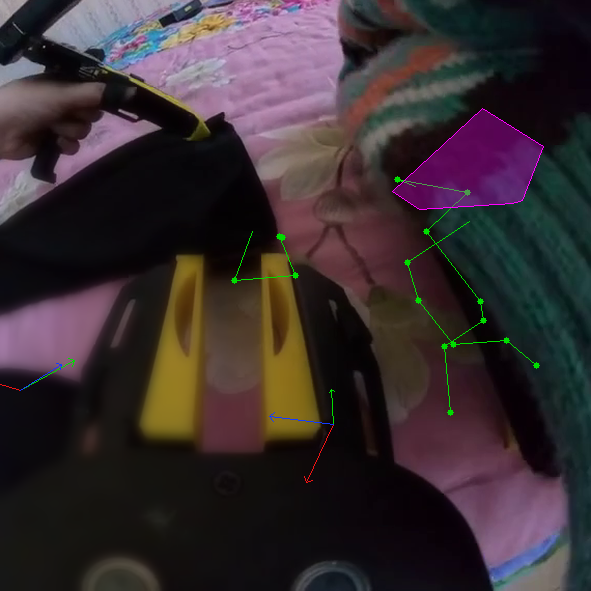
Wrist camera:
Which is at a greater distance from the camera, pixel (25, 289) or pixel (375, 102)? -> Pixel (25, 289)
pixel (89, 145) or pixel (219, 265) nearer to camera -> Pixel (219, 265)
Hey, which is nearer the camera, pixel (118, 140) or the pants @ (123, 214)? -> The pants @ (123, 214)
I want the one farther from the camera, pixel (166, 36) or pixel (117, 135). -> Pixel (166, 36)
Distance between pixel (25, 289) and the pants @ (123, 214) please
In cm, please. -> ~13.2 centimetres
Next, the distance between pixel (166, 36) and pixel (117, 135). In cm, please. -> ~57.3 centimetres
